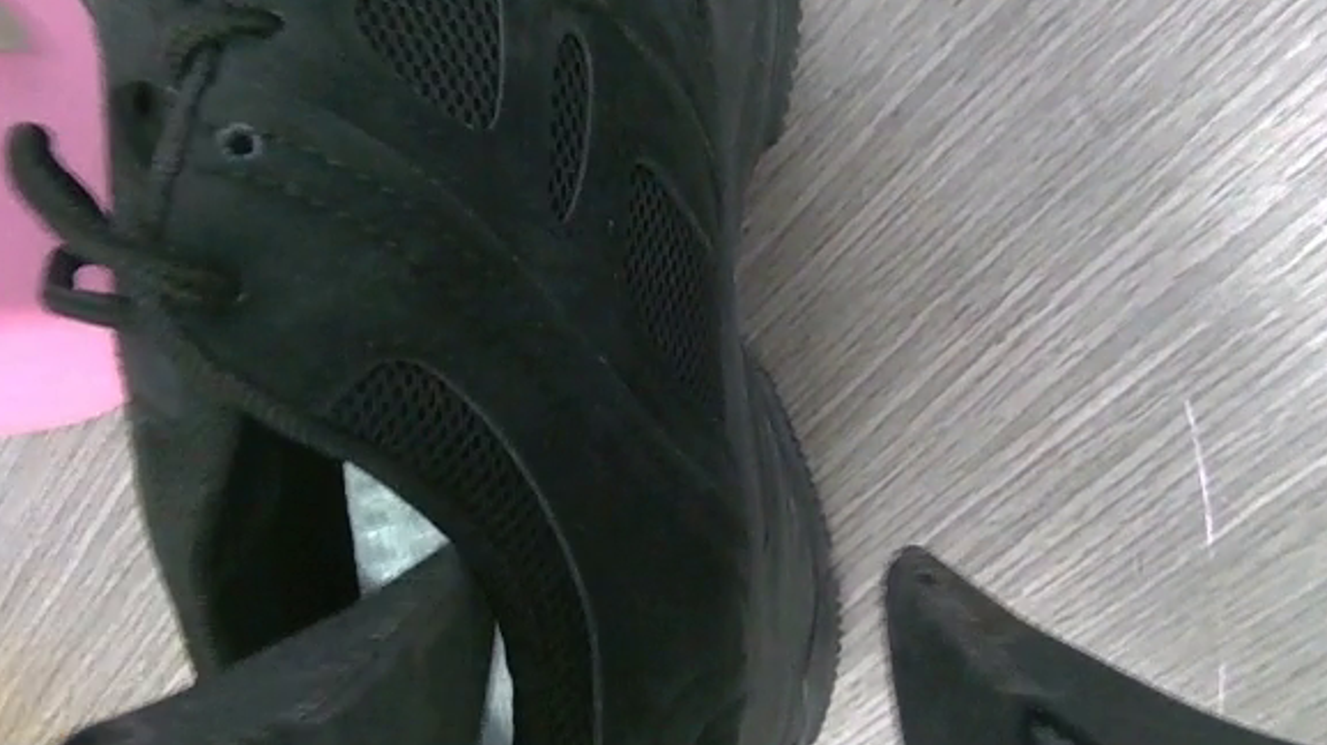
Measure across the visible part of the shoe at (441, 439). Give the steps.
Real size: about 10.9 cm
Edge pixels: (137, 456), (787, 420)
Apparent size = sqrt((787 - 137)^2 + (456 - 420)^2) = 651 px
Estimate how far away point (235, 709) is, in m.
0.083
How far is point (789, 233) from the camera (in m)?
0.189
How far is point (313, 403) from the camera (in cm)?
11.3
